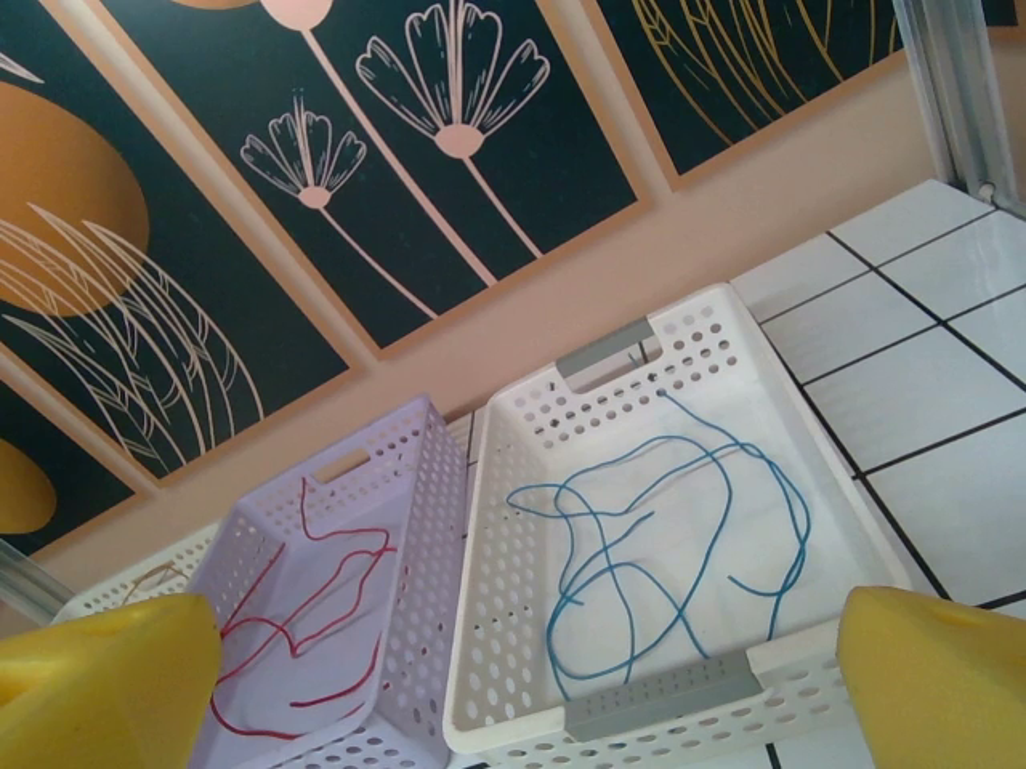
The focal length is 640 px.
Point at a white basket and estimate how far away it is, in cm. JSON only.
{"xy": [515, 543], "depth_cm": 43.3}
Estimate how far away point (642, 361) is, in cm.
49.0
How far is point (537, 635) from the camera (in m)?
0.40
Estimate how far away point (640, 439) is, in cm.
49.9
